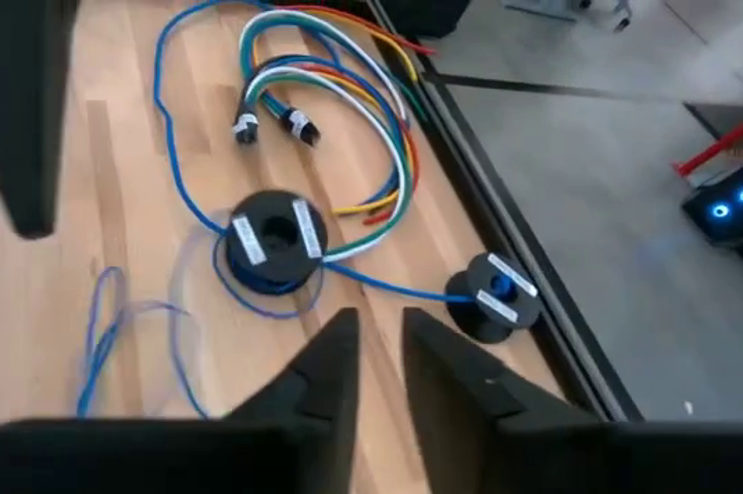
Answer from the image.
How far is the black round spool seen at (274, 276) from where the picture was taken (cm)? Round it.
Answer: about 29 centimeters
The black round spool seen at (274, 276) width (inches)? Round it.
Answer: about 3 inches
